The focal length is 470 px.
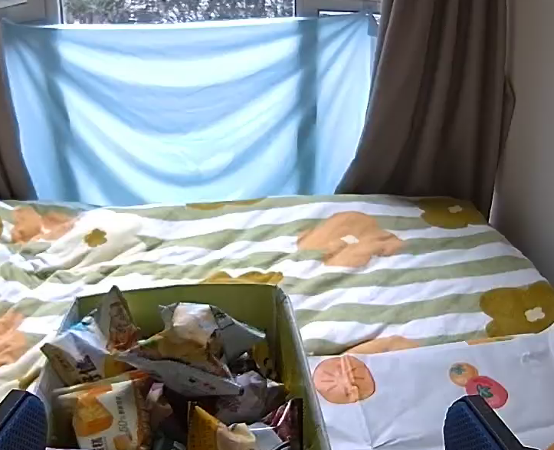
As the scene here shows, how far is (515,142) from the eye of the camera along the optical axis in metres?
1.47

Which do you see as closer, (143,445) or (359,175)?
(143,445)

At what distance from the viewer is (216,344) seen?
0.43 m

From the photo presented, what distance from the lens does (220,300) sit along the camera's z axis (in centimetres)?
55.7

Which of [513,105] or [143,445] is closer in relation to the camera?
[143,445]

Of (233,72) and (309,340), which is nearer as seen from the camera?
(309,340)

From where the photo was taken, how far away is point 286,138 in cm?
175.8

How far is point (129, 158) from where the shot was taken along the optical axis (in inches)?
67.06

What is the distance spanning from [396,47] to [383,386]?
118.3 cm

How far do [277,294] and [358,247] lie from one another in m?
0.77

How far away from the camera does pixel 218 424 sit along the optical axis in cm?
34.9

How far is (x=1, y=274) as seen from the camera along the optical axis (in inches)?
43.00

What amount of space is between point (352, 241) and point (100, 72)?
1.06 m

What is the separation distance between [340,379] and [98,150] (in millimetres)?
1414

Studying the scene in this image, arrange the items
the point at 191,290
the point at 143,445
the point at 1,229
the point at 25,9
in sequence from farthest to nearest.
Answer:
the point at 25,9 > the point at 1,229 > the point at 191,290 > the point at 143,445

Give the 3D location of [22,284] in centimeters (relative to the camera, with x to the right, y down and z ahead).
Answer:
(-65.8, 14.4, 109.0)

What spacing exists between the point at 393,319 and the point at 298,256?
33.4 centimetres

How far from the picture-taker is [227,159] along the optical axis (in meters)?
1.76

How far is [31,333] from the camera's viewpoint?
0.93 metres

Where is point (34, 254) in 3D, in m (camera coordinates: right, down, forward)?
(-0.675, 0.073, 1.195)

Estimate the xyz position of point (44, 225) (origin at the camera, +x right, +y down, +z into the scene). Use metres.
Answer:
(-0.725, -0.007, 1.349)

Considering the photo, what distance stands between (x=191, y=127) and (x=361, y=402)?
1352 mm

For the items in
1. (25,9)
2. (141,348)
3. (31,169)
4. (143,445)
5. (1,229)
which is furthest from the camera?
(31,169)
